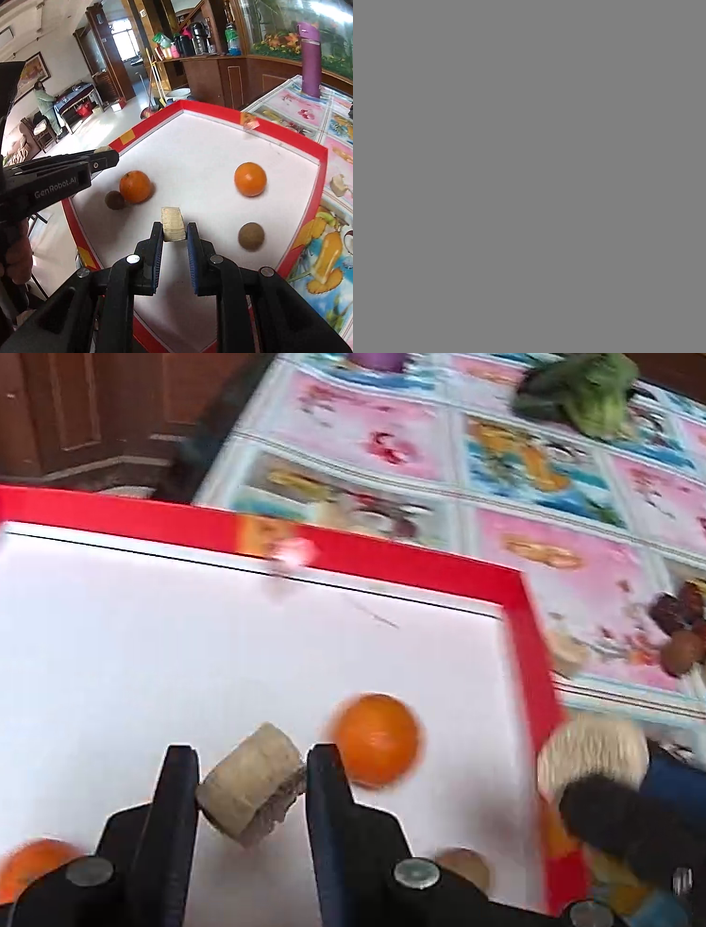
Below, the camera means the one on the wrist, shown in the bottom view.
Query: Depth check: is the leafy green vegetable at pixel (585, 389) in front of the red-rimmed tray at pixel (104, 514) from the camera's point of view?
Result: no
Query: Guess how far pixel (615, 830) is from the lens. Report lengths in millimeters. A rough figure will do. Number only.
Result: 119
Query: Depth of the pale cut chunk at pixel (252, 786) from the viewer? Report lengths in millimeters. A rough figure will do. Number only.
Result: 110
